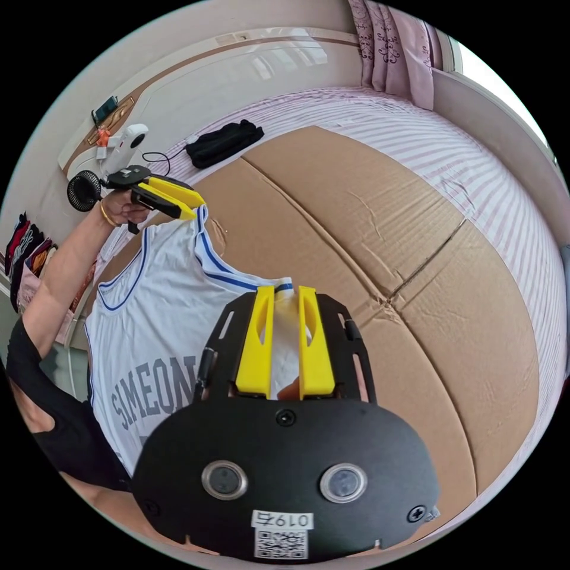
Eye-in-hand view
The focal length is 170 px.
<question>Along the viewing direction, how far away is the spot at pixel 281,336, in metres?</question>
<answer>0.218 m.</answer>
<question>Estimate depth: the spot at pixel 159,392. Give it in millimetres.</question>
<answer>224 mm.</answer>
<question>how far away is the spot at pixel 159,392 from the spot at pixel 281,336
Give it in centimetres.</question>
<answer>26.7 cm.</answer>
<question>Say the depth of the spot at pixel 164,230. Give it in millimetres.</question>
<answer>343 mm.</answer>
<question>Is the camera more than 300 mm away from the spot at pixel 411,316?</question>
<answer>No.</answer>
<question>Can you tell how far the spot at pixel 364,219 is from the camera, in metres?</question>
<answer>0.259 m.</answer>
